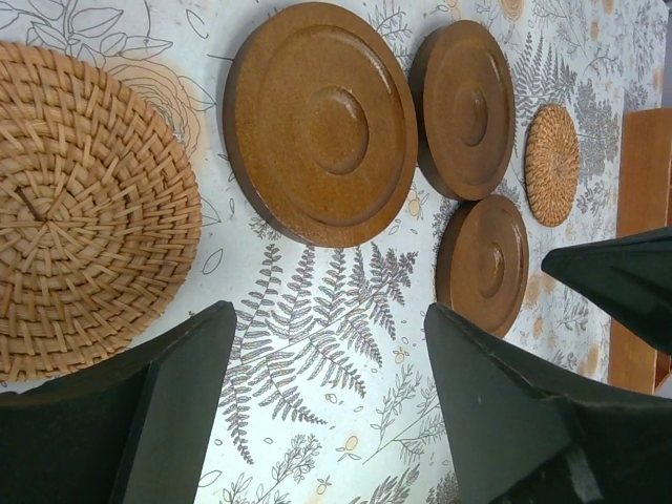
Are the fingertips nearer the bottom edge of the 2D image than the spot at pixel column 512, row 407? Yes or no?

No

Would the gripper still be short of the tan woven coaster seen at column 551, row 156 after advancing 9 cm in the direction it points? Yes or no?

Yes

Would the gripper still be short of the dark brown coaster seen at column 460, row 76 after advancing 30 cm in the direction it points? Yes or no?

No

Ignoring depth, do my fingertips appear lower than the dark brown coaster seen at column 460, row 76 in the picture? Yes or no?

Yes

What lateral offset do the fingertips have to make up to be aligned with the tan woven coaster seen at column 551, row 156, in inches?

Right 7.4 in

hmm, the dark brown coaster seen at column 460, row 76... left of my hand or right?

Right

